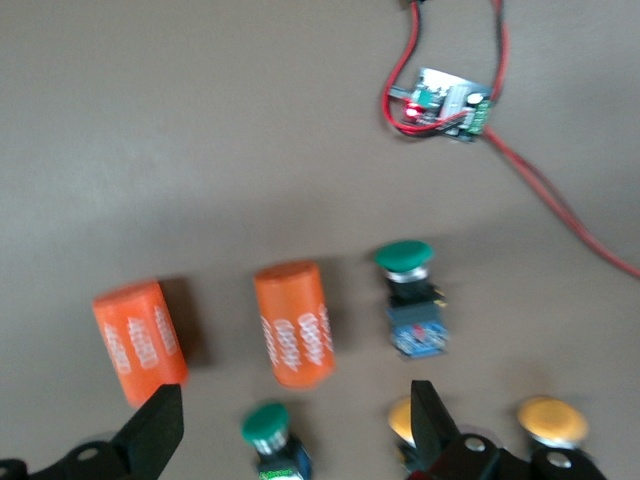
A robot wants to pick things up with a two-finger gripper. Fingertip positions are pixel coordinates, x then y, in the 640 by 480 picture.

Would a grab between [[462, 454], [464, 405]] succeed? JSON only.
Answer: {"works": false, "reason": "misses"}

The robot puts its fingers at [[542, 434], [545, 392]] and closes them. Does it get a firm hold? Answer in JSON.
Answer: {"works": true}

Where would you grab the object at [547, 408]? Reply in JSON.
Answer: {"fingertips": [[497, 414], [591, 415]]}

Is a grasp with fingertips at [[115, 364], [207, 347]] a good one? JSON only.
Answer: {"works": true}

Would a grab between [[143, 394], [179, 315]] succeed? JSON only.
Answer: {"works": false, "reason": "slips"}

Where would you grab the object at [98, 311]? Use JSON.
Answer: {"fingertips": [[136, 278], [168, 384]]}

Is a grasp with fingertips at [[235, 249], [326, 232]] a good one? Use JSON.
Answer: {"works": false, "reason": "misses"}

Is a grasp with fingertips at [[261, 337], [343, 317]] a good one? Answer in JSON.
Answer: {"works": true}

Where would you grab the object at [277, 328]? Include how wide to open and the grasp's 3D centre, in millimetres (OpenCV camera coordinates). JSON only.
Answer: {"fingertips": [[256, 324], [343, 308]], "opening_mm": 66, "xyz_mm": [-18, 53, 287]}

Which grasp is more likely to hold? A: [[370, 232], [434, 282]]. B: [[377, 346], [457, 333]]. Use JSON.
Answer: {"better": "B", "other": "finger_hits_object"}

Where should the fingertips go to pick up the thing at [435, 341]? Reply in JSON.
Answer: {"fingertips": [[371, 303], [454, 286]]}

